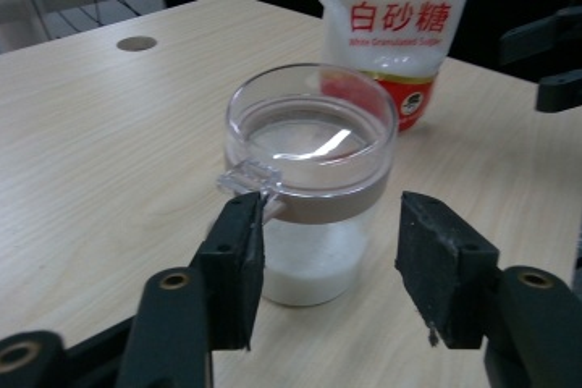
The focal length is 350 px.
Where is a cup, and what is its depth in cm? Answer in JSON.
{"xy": [338, 107], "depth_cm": 18.2}
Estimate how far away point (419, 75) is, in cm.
28.6
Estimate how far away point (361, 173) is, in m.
0.15
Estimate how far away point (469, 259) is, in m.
0.07
